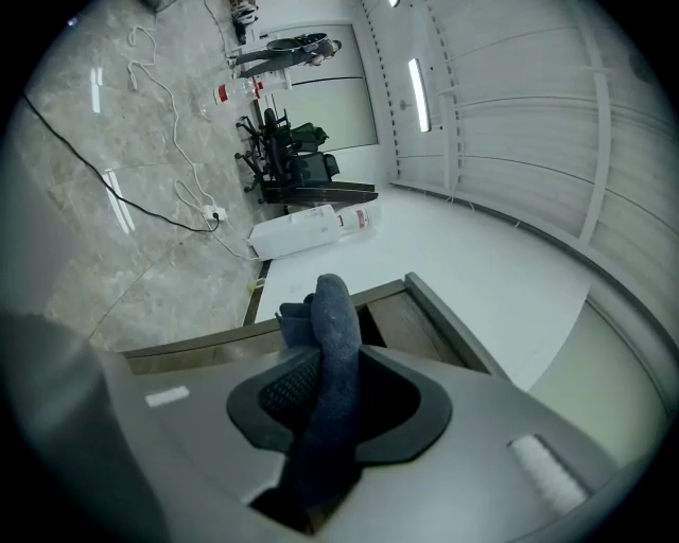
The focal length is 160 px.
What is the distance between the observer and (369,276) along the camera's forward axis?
1.023 meters

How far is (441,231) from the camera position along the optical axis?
51.94 inches

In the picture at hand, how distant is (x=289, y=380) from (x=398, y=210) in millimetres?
2202

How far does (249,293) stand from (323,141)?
2288mm

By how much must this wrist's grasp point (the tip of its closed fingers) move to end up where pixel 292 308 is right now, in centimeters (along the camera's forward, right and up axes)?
(0.7, -3.1, 2.2)

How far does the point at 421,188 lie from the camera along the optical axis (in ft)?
8.316

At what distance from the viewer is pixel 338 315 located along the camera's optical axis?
0.099 m

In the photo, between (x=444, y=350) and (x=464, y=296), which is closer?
(x=444, y=350)

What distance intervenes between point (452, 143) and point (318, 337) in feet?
8.949

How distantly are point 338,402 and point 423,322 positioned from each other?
0.096m

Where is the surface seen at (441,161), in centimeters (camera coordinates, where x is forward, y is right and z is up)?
(201.8, 157.6, 167.3)

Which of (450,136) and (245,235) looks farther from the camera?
(450,136)

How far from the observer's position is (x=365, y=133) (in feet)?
9.540

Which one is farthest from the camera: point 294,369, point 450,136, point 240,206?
point 450,136

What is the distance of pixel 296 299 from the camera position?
97.7 cm

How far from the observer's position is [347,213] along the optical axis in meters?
1.437

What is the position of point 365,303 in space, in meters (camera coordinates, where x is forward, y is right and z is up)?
(0.162, 0.024, -0.039)

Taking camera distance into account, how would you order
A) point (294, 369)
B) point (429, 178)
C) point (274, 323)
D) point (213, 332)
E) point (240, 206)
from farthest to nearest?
point (429, 178) → point (240, 206) → point (213, 332) → point (274, 323) → point (294, 369)

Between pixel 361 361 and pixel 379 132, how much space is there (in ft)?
13.639

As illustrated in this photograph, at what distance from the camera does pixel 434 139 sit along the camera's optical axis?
1947 millimetres

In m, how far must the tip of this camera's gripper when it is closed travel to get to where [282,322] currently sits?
0.039

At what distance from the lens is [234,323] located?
81.2 centimetres

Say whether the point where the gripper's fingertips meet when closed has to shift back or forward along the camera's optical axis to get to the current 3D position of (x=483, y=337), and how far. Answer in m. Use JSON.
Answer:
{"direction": "forward", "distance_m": 0.425}

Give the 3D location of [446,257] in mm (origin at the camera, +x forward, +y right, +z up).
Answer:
(1020, 738, 68)

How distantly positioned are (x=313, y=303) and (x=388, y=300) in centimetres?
8.7

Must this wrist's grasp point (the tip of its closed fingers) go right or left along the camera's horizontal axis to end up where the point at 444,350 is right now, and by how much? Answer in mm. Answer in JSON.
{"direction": "right", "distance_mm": 87}

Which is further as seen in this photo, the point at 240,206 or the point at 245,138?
the point at 245,138
